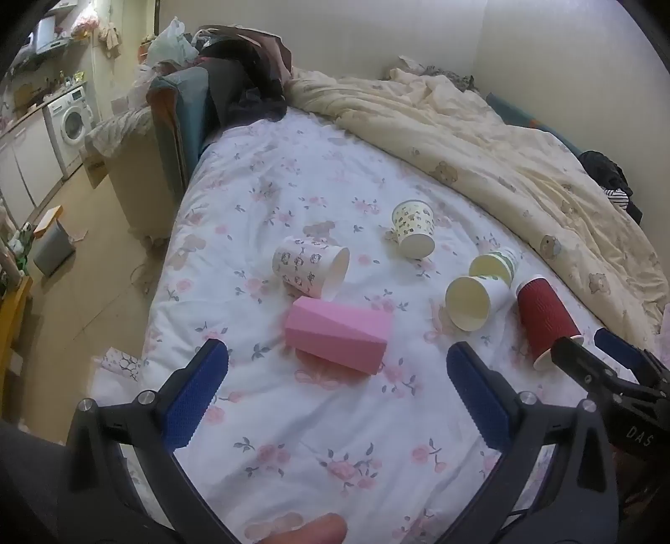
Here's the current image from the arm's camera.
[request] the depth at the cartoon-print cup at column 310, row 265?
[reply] Estimated at 27.3 cm.
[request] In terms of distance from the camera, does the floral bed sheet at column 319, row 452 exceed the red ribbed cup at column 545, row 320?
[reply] no
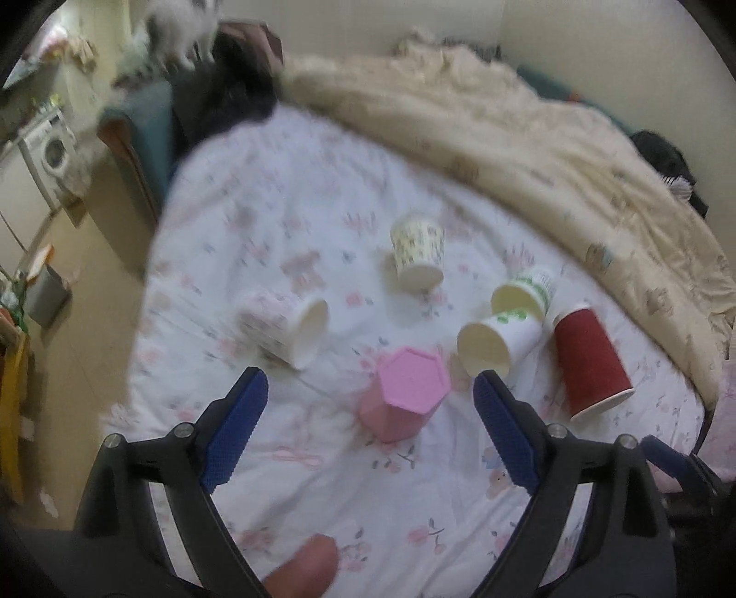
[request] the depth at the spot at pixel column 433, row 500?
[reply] Estimated at 20.7 cm.
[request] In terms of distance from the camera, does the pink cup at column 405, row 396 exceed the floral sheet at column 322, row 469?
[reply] no
